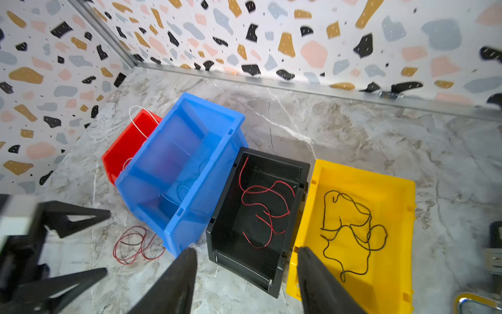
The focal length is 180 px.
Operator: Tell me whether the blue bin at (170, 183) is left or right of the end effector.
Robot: Left.
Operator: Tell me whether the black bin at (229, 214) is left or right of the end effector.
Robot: Left.
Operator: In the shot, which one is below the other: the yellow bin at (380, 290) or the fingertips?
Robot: The yellow bin at (380, 290).
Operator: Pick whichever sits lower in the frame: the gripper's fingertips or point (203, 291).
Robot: Point (203, 291).
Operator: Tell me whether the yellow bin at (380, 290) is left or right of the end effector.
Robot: Right.
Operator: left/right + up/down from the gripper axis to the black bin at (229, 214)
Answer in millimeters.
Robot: Left 33 mm; down 131 mm.
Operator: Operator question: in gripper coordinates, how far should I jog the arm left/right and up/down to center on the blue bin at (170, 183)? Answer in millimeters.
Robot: Left 168 mm; down 130 mm.
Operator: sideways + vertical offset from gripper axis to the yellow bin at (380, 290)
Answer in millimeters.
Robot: Right 168 mm; down 154 mm.
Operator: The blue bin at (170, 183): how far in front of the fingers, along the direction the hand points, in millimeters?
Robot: 248 mm.
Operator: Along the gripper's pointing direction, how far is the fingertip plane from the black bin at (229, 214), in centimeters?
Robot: 16.7 cm.
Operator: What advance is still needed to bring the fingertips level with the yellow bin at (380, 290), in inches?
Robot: 2.6 in.
